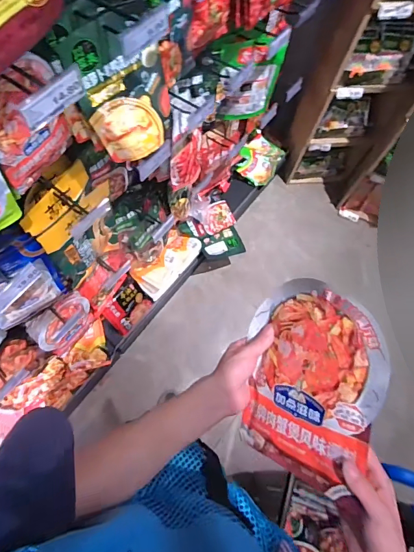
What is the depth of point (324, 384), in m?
0.448
